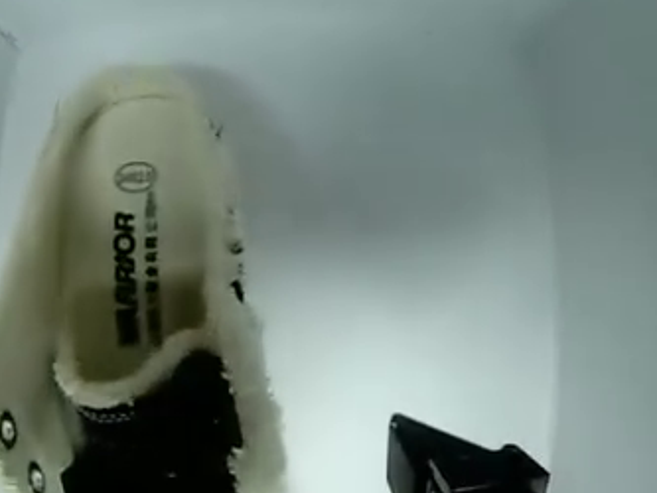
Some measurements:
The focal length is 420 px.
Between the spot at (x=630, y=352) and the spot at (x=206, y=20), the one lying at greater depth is the spot at (x=206, y=20).
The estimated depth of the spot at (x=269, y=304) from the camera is 7 inches.
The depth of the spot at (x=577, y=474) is 7 inches.
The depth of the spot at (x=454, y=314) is 8 inches.
